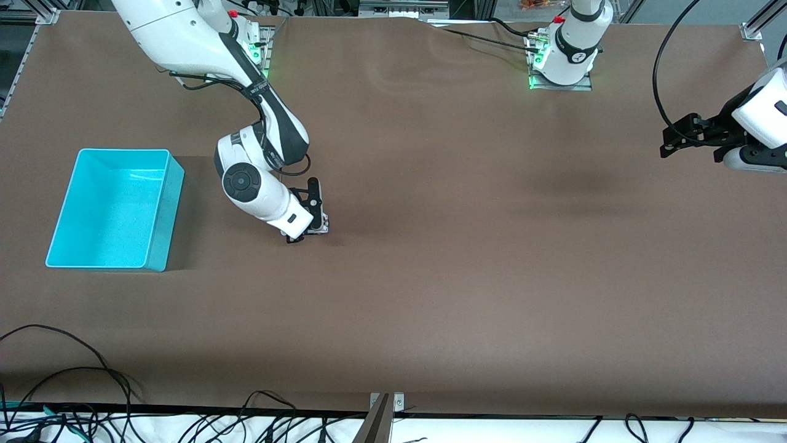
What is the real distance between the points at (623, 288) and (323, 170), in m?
0.87
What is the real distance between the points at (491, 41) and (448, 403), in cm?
108.6
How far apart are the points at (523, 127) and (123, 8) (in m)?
0.99
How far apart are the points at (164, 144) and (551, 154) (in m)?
1.14
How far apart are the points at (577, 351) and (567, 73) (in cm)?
79.5
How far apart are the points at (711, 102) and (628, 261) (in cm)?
61.0
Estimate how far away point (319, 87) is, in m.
1.25
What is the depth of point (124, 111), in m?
1.22
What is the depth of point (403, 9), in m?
2.14
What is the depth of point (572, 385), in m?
0.97
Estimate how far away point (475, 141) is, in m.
1.19
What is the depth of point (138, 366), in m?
0.99
